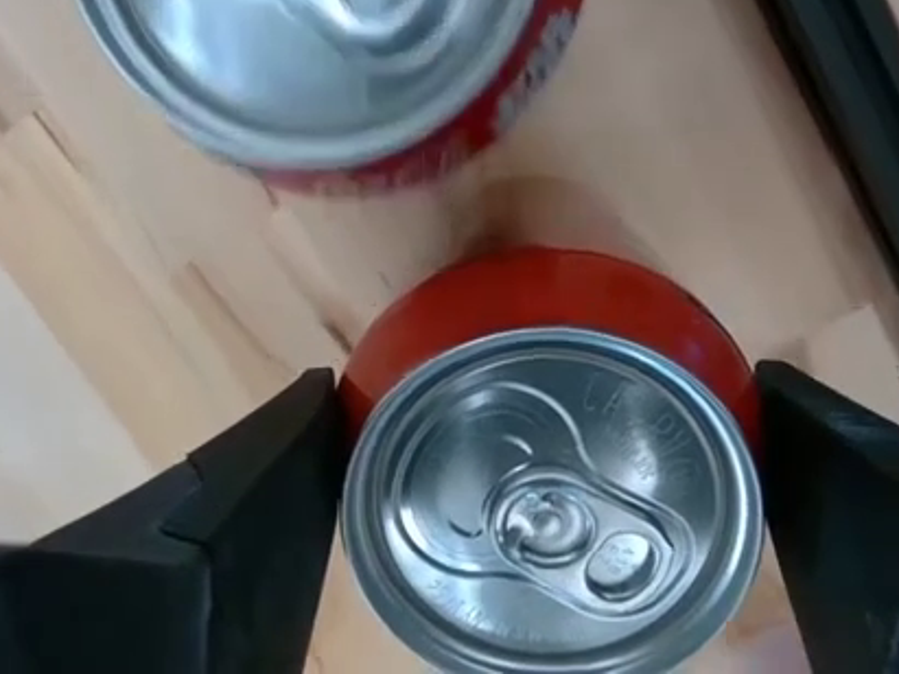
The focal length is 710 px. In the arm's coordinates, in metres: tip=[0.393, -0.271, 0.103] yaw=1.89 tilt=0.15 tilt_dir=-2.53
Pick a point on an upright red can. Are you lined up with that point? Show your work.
Upright red can: at (545, 475)
Where the gripper would land: (524, 408)
Error right in the picture ≈ 0.001 m
Error up in the picture ≈ 0.002 m
Picture right, in the arm's axes = (cos(yaw), sin(yaw)) = (cos(1.89), sin(1.89)) = (-0.314, 0.949)
Picture up, in the arm's axes = (-sin(yaw), cos(yaw)) = (-0.949, -0.314)
Move = error right * picture right + error up * picture up = 0.001 * (-0.314, 0.949) + 0.002 * (-0.949, -0.314) = (-0.002, 0.000) m
Target = tip + move = (0.393, -0.271) + (-0.002, 0.000) = (0.391, -0.271) m
Distance to move = sqrt((-0.002)^2 + 0.000^2) = 0.002 m
Lined up (within 0.02 m)? 0.002 < 0.02, so yes
